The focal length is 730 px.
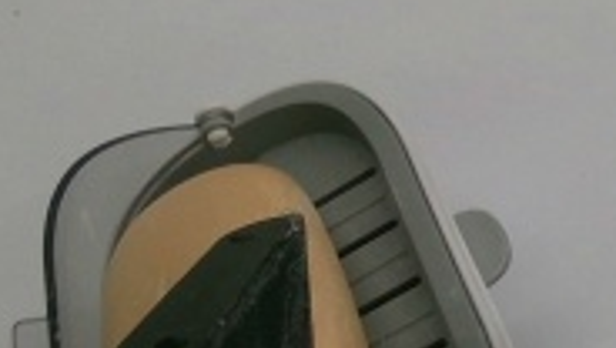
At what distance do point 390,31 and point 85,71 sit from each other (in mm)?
110

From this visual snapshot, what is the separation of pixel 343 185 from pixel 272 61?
0.10 metres

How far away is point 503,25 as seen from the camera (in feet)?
0.93

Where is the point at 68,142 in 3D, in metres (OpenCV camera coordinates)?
(-0.075, -0.010, 0.259)

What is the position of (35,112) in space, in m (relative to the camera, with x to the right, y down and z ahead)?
(-0.088, -0.020, 0.269)

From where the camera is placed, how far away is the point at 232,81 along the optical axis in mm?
272

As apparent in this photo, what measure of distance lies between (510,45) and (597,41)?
0.04 metres

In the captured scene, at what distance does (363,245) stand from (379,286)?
13 millimetres

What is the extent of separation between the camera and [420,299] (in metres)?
0.17

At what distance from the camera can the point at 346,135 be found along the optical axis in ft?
0.65

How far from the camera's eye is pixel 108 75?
0.28 meters

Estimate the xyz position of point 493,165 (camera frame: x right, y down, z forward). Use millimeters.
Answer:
(62, -3, 239)

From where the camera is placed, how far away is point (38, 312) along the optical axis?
220 mm

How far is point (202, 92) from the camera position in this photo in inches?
10.64

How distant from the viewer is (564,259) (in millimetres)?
214

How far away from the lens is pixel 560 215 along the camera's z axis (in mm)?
224

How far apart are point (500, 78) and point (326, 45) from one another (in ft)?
0.22
